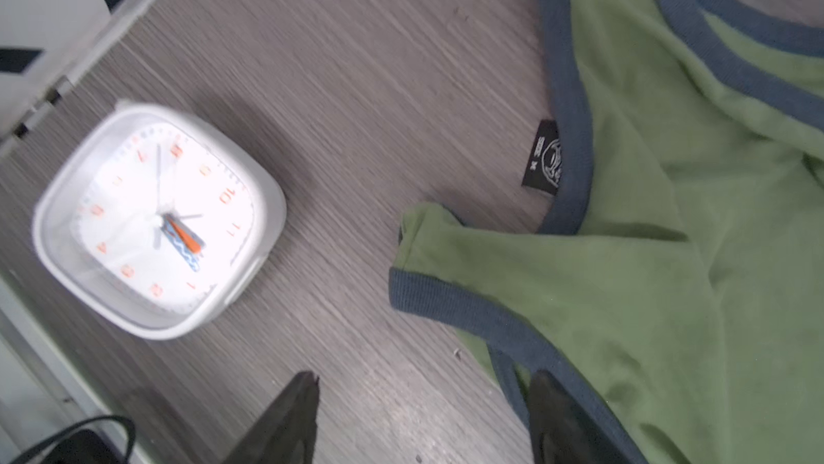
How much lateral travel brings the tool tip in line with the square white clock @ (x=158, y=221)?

Left 123 mm

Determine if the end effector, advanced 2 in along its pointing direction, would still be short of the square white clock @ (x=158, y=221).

Yes

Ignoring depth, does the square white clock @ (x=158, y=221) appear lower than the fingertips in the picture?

No

